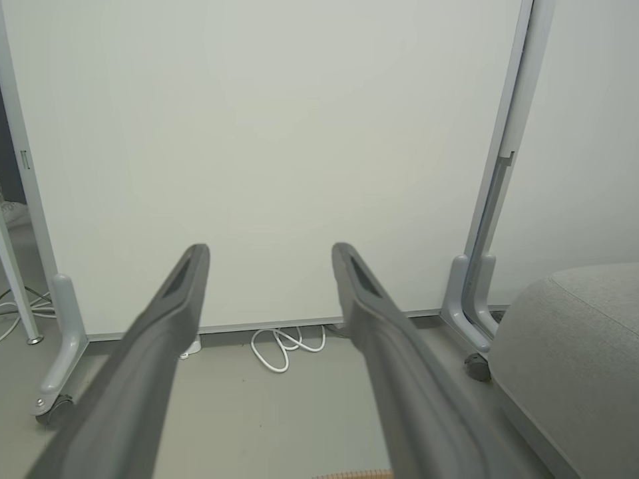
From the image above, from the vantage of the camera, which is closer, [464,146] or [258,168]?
[258,168]

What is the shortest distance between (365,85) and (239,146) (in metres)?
0.278

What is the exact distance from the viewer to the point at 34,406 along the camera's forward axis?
21.71 inches

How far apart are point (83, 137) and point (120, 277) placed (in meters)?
0.307

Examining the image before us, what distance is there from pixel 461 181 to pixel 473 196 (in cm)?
5.4

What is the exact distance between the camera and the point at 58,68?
1.651 ft

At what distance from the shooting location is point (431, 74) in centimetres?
67.1

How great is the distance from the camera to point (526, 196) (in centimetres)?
84.5

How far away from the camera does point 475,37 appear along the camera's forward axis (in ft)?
2.170

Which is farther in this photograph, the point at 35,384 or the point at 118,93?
the point at 35,384

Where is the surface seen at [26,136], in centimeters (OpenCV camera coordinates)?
(-54.7, -19.3, 52.9)

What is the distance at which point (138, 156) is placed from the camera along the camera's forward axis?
0.593 metres

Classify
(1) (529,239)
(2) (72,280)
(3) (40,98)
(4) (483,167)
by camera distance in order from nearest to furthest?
(3) (40,98), (2) (72,280), (4) (483,167), (1) (529,239)

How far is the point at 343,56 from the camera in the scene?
616 millimetres

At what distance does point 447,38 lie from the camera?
2.128ft

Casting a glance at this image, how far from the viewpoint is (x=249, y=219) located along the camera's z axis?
69.9 cm

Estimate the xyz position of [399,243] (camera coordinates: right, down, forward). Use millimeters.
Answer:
(192, 10, 815)

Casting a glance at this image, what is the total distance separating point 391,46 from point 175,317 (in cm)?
70.1

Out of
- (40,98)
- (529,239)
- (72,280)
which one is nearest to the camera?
(40,98)

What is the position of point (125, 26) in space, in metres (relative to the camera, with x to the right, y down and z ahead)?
(-0.335, -0.373, 0.506)

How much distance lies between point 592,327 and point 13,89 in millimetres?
1016

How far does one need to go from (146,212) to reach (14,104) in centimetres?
30.2

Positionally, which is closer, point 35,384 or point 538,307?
point 538,307
